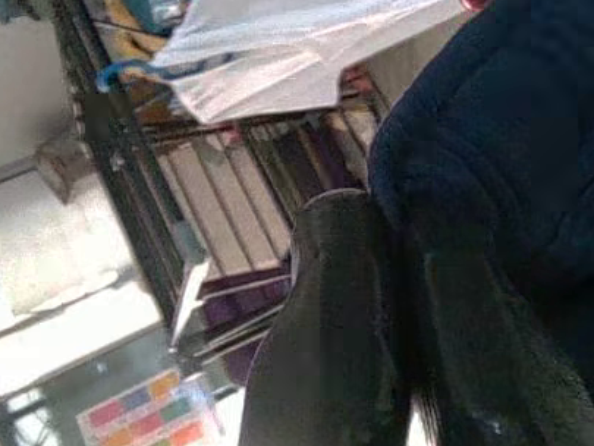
> What is the range offset of the point at (148, 150) behind the point at (439, 223), in mm? Roughly is fine. Leave out the unit.
652
> What is the range offset of the point at (283, 5) behind the point at (374, 192), in mm? Roughly is fine. Leave out the unit.
631
> What is the range offset of the point at (245, 9) behind the point at (552, 385), in mm? Roughly is fine. Leave out the unit.
656
> So how far is the point at (148, 150) from the point at (283, 5), in mm? Roughly is fine. Leave out the unit.
240
